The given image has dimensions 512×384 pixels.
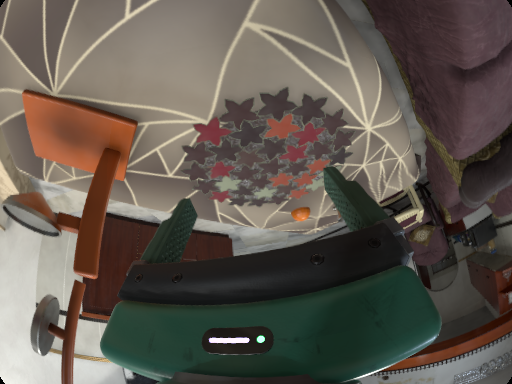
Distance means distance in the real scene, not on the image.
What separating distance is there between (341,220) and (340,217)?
0.127 ft

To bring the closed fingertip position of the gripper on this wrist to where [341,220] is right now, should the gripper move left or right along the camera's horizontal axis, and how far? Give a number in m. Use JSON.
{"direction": "right", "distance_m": 0.232}

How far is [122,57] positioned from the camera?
5.96 inches

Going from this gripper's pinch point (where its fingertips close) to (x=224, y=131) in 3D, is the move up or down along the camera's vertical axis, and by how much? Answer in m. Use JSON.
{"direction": "up", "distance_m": 0.099}

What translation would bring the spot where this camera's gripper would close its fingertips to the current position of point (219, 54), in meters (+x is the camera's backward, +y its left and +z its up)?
(-0.031, 0.044, 0.166)

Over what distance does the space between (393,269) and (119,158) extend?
36.0 cm

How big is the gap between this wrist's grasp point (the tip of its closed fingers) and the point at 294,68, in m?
0.18

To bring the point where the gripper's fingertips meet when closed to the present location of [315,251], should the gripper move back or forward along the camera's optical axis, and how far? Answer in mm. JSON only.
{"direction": "back", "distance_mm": 94}

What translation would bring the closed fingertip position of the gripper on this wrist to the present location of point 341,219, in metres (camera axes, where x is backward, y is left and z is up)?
(-0.326, -0.232, -0.074)

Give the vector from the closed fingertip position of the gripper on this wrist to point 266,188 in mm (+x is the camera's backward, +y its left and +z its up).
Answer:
(-316, -26, 10)

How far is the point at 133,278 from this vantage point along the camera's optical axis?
64mm

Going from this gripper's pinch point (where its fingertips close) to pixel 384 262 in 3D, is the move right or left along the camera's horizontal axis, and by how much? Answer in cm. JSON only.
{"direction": "right", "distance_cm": 3.9}

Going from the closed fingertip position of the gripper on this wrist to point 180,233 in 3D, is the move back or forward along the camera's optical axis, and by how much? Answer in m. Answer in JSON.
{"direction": "back", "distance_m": 0.026}

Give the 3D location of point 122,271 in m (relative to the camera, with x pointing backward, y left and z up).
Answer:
(-1.146, 1.047, -0.623)

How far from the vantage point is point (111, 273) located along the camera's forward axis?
107.6 centimetres

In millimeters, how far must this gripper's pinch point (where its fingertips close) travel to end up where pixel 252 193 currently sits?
327

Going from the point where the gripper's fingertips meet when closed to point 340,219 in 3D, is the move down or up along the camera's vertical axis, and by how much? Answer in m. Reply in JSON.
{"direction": "down", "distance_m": 0.073}

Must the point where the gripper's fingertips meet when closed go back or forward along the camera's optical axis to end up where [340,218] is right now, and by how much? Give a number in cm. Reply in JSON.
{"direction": "forward", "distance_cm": 32.4}

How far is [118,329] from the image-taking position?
4.1cm
